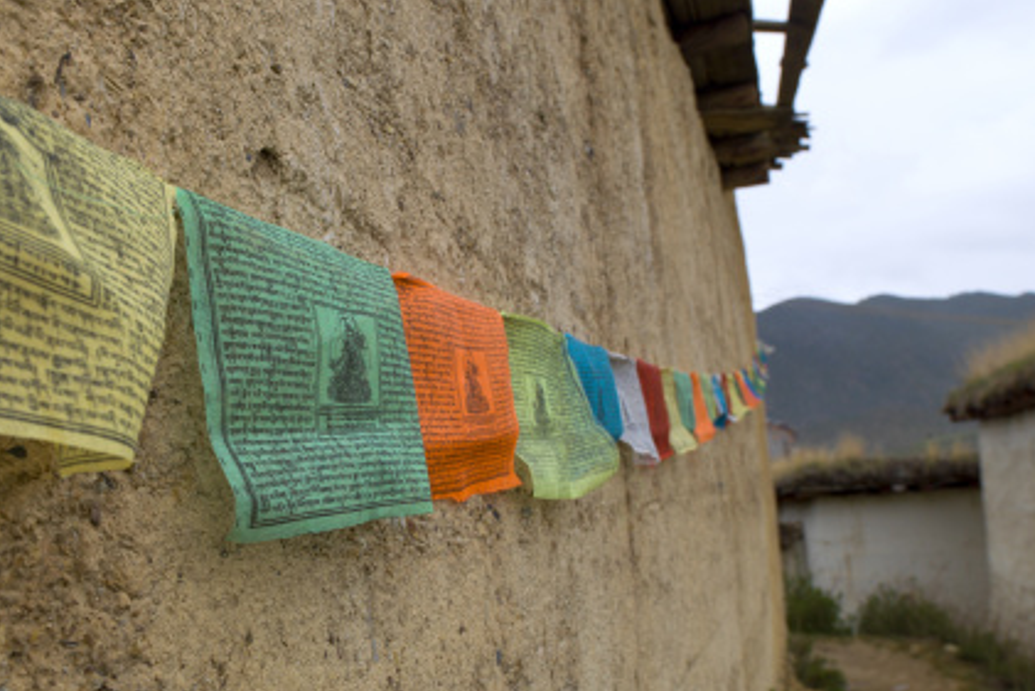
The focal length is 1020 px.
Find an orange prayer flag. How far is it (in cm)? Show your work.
Pixel: (460, 389)
Endpoints: (433, 286), (483, 493)
Apparent size = sqrt((483 - 433)**2 + (493 - 286)**2) = 213 px
Actual size ~ 18.9 cm
Depth = focal length * actual size / apparent size = 1020 * 18.9 / 213 = 90.5 cm
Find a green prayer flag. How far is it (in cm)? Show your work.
Pixel: (301, 377)
Endpoints: (227, 207), (357, 522)
Apparent size = sqrt((357 - 227)**2 + (522 - 207)**2) = 341 px
Actual size ~ 26.8 cm
Depth = focal length * actual size / apparent size = 1020 * 26.8 / 341 = 80.2 cm
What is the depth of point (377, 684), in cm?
85.6
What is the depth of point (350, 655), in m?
0.843
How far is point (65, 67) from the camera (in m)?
0.772
